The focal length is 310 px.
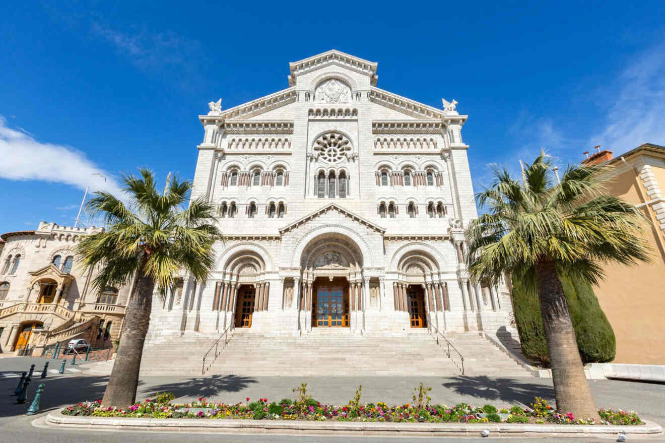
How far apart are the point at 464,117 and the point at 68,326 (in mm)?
40658

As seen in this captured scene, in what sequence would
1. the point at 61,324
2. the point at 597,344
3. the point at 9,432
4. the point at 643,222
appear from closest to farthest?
the point at 9,432 < the point at 643,222 < the point at 597,344 < the point at 61,324

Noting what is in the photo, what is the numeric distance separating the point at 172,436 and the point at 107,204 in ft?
22.3

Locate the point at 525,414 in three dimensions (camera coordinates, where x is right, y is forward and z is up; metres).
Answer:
(4.89, 7.75, -4.87)

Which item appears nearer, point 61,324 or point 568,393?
point 568,393

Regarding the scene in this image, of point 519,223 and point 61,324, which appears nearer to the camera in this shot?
point 519,223

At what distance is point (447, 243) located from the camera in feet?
77.6

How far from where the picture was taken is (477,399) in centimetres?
991

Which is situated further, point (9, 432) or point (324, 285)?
point (324, 285)

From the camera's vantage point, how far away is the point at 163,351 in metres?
17.6

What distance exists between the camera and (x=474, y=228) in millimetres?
10148

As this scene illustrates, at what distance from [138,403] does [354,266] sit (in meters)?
16.3

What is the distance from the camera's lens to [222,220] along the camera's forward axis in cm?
2511

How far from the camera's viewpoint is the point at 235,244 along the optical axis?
23609mm

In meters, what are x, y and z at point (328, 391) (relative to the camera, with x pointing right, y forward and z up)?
(-0.16, 11.13, -6.17)

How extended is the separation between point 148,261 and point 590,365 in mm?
19387

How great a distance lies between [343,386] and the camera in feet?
39.7

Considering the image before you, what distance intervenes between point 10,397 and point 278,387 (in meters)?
8.85

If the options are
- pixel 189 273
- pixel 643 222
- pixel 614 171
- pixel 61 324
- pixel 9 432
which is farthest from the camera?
pixel 61 324

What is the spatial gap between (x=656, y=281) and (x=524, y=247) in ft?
42.1

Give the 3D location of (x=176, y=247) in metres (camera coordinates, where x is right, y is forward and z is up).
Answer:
(-4.97, 9.73, -0.83)

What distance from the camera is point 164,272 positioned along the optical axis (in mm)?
8695

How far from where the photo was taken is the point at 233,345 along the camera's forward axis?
1848 cm
